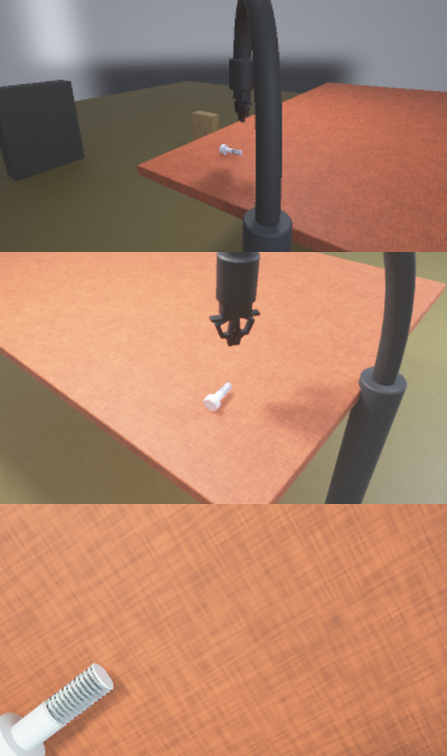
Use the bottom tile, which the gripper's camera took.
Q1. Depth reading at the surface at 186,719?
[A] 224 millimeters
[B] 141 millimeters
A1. A

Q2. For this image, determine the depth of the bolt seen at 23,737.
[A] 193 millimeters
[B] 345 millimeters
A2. A

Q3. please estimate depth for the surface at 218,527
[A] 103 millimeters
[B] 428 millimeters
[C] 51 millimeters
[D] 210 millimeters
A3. D

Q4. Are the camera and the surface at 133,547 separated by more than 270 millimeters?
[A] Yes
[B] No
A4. B

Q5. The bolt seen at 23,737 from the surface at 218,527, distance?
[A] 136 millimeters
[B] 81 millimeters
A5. A

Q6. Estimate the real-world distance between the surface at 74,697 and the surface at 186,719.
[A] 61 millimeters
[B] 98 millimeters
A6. A

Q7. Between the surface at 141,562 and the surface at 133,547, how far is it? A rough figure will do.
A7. 8 millimeters

